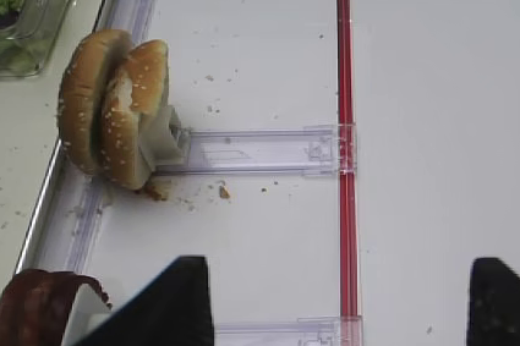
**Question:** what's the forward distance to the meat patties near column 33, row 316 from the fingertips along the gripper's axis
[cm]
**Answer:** about 12.9 cm

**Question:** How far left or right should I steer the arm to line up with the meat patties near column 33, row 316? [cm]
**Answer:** left 14.0 cm

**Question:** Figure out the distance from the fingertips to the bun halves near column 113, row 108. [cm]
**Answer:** about 25.0 cm

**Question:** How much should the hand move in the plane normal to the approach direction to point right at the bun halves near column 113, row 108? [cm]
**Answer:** left 12.4 cm; down 3.2 cm

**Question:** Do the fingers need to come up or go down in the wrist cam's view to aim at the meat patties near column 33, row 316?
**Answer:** down

